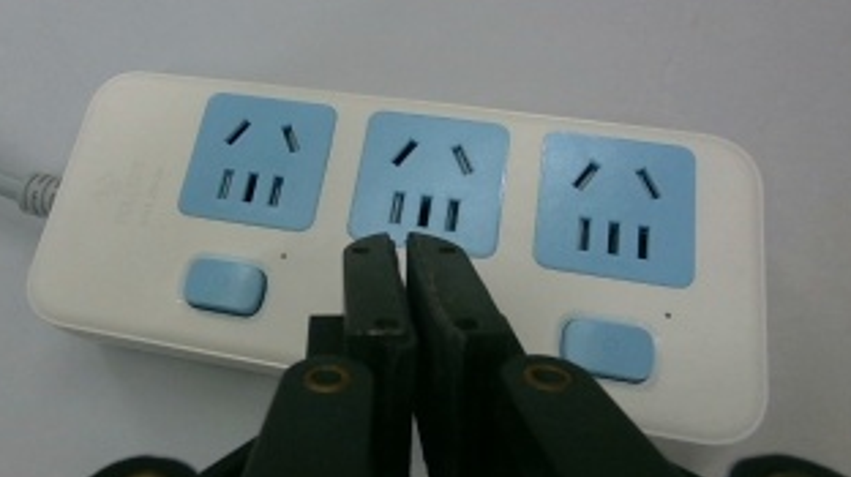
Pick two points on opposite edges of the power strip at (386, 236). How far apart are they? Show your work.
Actual size ≈ 16.3 cm
Edge pixels: (65, 183), (762, 299)
Apparent size = sqrt((762 - 65)^2 + (299 - 183)^2) = 707 px
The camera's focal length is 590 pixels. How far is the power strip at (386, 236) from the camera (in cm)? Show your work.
Depth = focal length * actual size / apparent size = 590 * 16.3 / 707 = 13.6 cm
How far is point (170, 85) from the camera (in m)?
0.156
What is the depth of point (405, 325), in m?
0.078
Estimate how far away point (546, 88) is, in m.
0.179
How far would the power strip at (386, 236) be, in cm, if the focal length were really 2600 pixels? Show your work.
Depth = focal length * actual size / apparent size = 2600 * 16.3 / 707 = 59.9 cm
